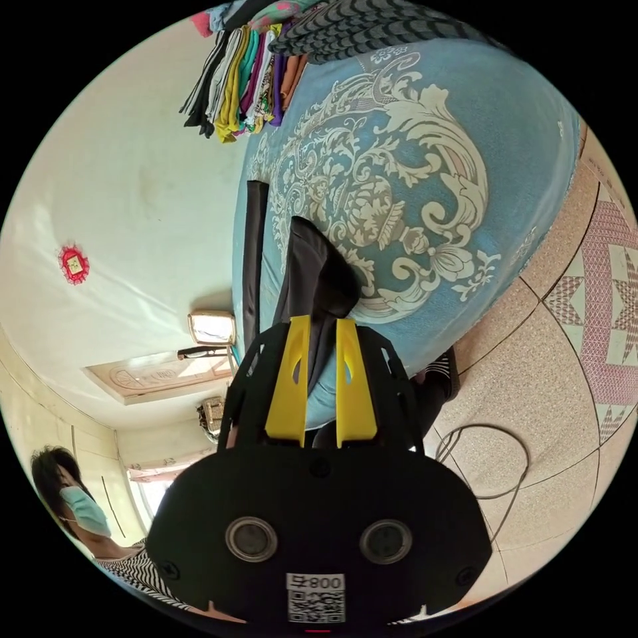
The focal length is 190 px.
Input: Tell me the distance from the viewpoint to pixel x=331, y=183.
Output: about 23.1 centimeters
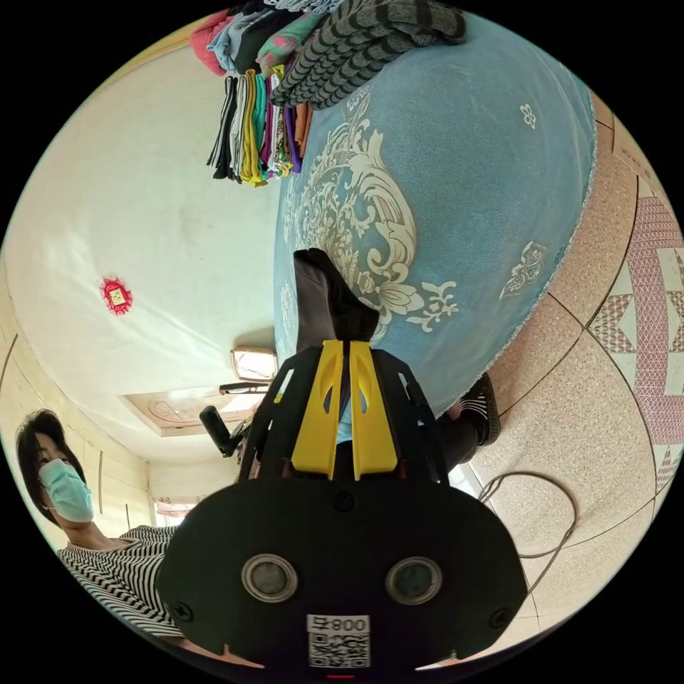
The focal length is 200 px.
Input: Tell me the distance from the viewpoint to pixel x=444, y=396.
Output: about 40.4 centimeters
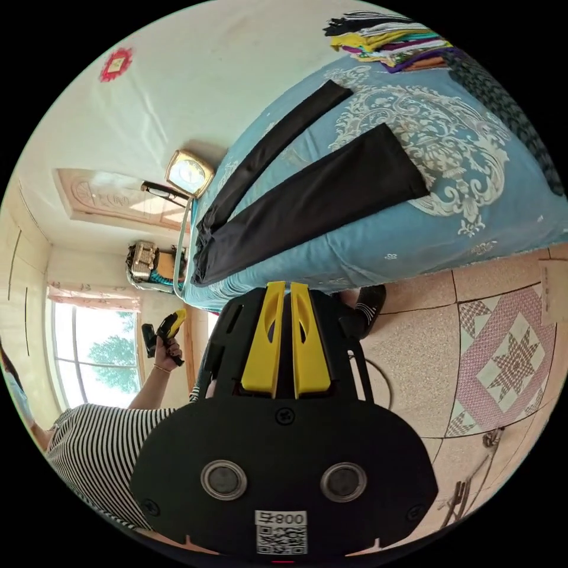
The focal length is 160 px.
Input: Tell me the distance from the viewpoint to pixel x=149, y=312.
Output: about 285.5 centimeters
